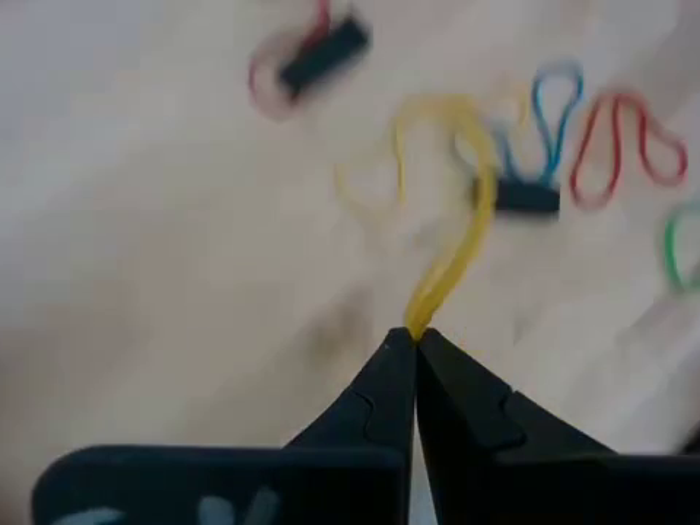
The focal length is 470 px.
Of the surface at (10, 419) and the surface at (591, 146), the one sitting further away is the surface at (591, 146).
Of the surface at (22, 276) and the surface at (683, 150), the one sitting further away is the surface at (683, 150).
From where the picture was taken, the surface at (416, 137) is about 29.3 centimetres away.
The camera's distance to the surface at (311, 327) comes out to 27.7 centimetres.
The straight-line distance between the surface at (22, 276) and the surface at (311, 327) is 15.6 centimetres.
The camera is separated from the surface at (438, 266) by 29.3 centimetres.
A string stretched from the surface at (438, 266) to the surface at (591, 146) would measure 13.6 centimetres.
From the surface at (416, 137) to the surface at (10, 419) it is 27.5 centimetres.
